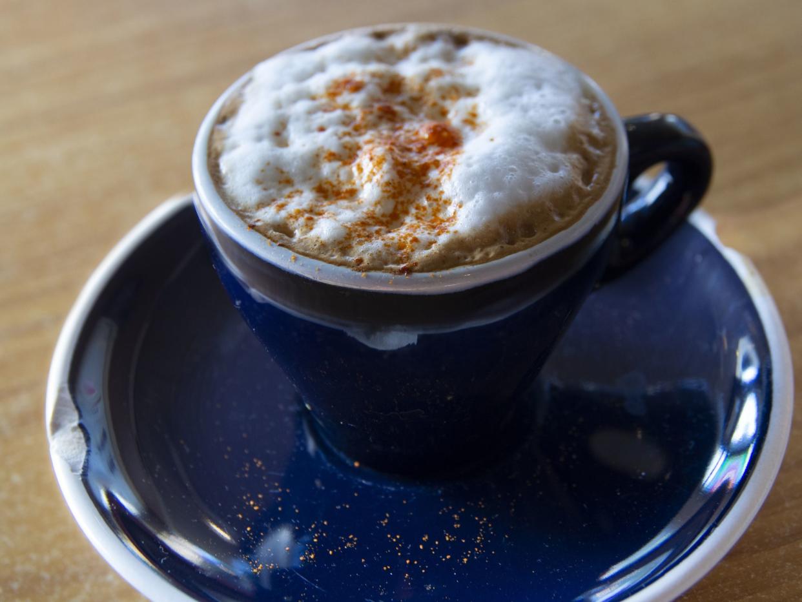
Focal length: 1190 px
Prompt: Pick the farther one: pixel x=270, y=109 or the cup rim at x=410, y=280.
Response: pixel x=270, y=109

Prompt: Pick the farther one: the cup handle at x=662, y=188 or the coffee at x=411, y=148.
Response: cup handle

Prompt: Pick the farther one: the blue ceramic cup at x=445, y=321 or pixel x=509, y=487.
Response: pixel x=509, y=487

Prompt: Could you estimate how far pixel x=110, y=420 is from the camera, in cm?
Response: 20.5

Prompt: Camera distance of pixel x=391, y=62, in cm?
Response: 21.4

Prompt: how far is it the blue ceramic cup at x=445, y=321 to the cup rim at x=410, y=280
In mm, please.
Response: 10

